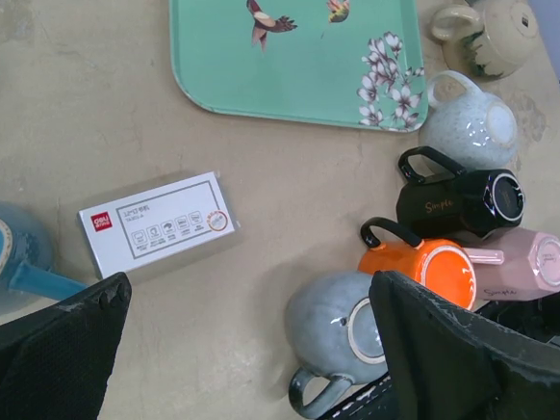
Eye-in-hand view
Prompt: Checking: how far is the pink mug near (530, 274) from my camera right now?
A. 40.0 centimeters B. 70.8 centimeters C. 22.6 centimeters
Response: A

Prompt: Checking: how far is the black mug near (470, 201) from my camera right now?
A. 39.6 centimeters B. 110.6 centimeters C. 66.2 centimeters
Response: A

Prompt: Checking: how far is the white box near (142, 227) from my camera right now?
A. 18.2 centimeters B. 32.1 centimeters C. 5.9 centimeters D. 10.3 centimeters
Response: B

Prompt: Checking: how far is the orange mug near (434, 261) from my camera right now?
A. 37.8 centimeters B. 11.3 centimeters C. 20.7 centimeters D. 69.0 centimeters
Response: A

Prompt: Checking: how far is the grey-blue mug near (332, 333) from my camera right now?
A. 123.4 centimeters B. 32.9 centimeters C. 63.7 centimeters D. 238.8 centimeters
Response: B

